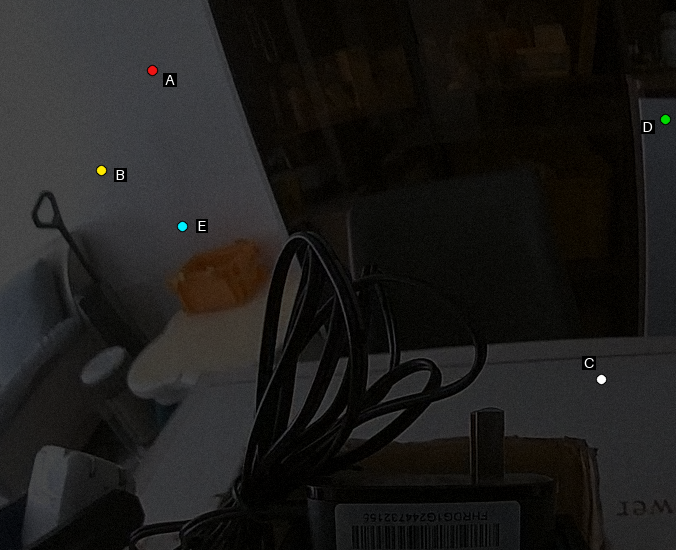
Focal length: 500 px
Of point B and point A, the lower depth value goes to point A.
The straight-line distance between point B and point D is 1873 mm.
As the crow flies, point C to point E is 1634 mm.
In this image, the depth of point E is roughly 1833 mm.
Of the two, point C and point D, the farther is point D.
